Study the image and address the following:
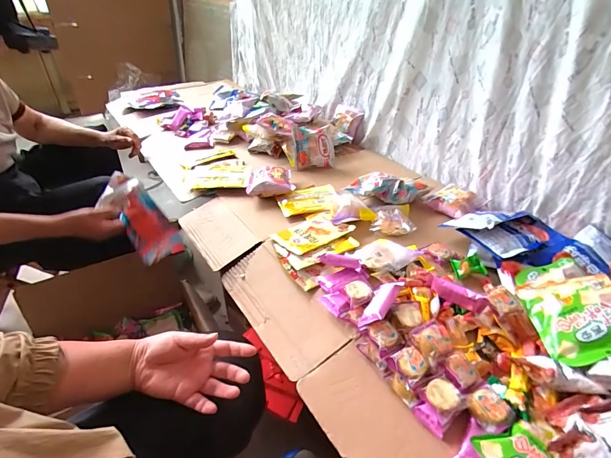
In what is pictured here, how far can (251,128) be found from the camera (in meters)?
1.050

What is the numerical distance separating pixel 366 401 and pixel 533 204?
582mm

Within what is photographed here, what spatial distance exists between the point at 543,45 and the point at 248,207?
2.252 feet

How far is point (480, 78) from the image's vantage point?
76.8cm

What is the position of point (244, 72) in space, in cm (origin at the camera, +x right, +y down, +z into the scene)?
(-29.4, -75.8, 164.5)

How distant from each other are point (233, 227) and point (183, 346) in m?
0.343

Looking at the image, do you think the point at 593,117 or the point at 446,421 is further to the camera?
the point at 593,117

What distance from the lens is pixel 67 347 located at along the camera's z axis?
0.440m

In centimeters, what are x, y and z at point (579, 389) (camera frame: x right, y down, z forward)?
(35.7, 21.0, 44.4)

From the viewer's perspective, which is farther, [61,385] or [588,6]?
[588,6]

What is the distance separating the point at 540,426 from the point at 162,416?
49.4 cm

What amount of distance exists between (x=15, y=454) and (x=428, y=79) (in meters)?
0.964

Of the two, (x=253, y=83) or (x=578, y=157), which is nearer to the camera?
(x=578, y=157)

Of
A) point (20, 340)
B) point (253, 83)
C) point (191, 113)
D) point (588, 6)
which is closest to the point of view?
point (20, 340)

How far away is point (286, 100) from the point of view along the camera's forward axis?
42.92 inches

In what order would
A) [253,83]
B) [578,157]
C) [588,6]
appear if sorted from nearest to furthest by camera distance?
1. [588,6]
2. [578,157]
3. [253,83]

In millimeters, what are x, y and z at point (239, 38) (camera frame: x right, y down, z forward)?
(-314, -910, 1626)

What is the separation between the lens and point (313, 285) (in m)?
0.619

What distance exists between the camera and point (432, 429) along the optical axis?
0.444 metres

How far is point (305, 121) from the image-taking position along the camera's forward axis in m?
1.048

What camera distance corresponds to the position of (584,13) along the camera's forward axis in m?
0.588

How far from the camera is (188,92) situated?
152.0 centimetres

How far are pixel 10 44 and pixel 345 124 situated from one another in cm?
84.3
